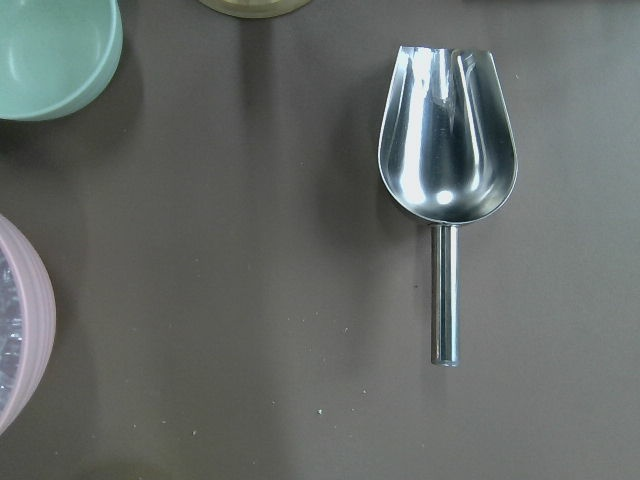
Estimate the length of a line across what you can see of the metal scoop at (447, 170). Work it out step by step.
Physical size ≈ 23.3 cm
Edges: (447, 49), (447, 365)
Apparent size = 365 - 49 = 316 px
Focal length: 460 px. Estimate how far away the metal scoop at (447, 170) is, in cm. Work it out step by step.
Depth = focal length * physical size / apparent size = 460 * 23.3 / 316 = 33.9 cm
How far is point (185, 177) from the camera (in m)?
0.36
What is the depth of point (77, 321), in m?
0.35
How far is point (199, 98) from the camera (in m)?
0.36
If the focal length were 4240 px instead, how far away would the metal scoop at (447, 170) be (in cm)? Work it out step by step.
Depth = focal length * physical size / apparent size = 4240 * 23.3 / 316 = 312.6 cm
